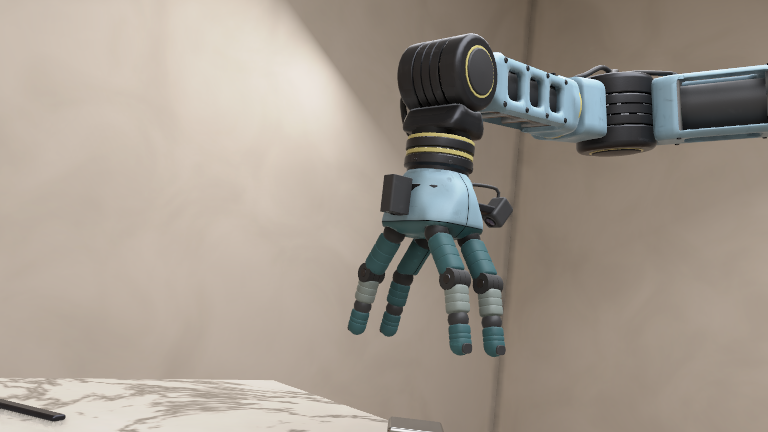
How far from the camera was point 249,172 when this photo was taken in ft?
8.263

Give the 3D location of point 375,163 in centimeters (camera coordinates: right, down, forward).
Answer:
(-3.6, -22.3, 288.6)

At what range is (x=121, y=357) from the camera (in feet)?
7.282

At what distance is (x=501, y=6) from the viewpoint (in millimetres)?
3400

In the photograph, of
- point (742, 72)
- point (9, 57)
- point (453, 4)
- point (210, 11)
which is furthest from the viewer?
point (453, 4)

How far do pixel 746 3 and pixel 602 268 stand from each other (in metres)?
1.198

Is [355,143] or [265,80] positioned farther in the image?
[355,143]

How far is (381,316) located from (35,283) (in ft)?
4.441

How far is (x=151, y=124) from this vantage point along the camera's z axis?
2.295 meters

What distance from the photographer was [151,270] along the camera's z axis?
90.00 inches

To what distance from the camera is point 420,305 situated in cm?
302.8

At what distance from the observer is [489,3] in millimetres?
3345

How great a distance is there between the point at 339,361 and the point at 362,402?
217 millimetres

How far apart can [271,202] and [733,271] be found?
175.0 cm

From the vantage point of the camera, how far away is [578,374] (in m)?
2.979

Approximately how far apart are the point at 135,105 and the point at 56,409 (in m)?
1.742

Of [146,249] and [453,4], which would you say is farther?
[453,4]

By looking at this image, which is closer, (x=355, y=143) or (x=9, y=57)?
(x=9, y=57)

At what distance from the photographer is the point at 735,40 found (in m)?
2.664

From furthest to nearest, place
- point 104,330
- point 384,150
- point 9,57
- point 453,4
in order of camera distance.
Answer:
point 453,4 → point 384,150 → point 104,330 → point 9,57

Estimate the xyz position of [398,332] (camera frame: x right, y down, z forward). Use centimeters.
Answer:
(6.3, 50.6, 294.7)

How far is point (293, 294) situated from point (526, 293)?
1.225 m

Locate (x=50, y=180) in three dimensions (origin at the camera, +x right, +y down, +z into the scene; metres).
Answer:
(-1.030, -0.110, 2.097)
